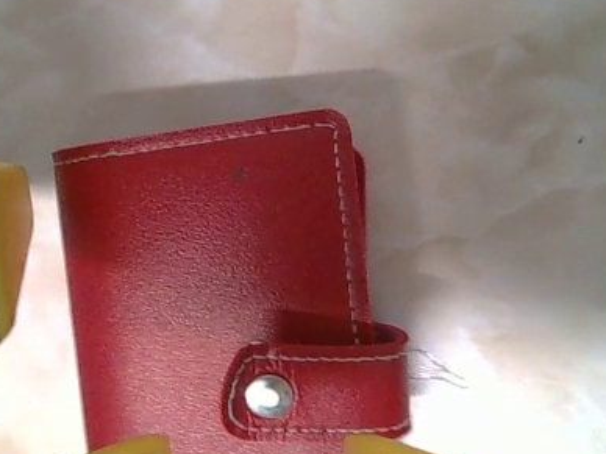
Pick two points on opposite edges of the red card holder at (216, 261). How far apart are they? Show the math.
True size ~ 7.7 cm
Opposite edges: (79, 376), (403, 333)
Size in the image = sqrt((403 - 79)**2 + (376 - 333)**2) = 327 px
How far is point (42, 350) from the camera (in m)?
0.17
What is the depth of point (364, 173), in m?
0.14
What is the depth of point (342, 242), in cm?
12.5
